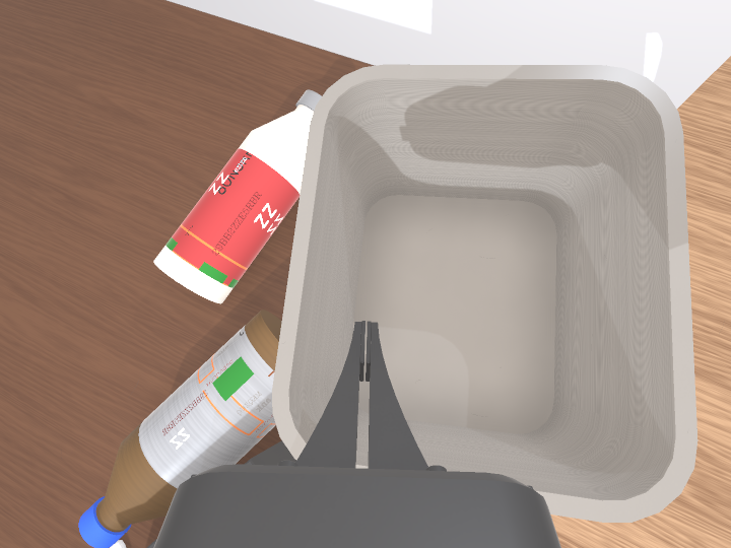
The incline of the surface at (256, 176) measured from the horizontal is 19 degrees.
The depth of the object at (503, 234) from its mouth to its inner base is 0.14 m.
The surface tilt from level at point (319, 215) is 90 degrees.
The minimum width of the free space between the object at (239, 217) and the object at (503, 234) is 0.04 m.
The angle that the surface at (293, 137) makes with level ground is 37 degrees.
